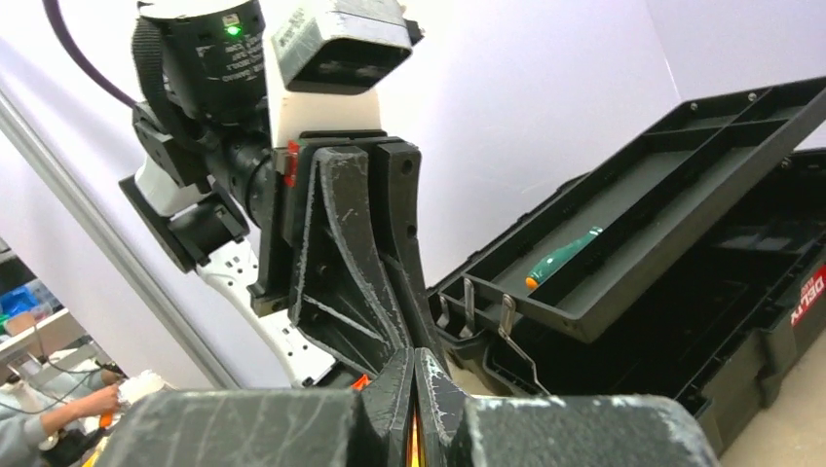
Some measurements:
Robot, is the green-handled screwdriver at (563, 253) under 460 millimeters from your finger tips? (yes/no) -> yes
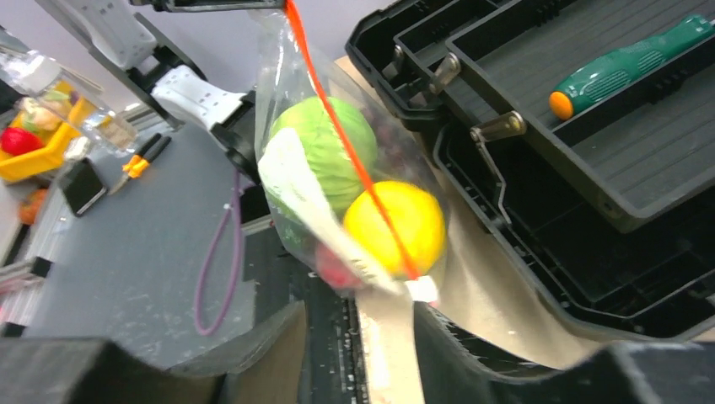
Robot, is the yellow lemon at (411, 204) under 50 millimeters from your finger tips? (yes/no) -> no
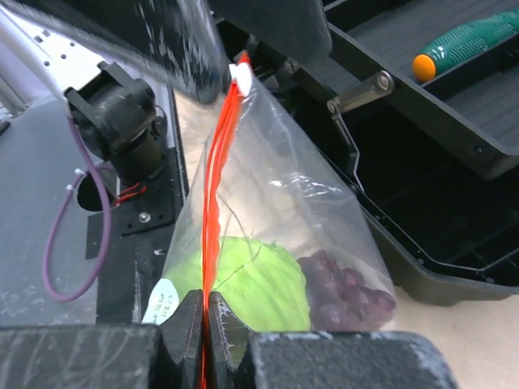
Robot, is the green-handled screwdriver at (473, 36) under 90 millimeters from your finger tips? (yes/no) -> no
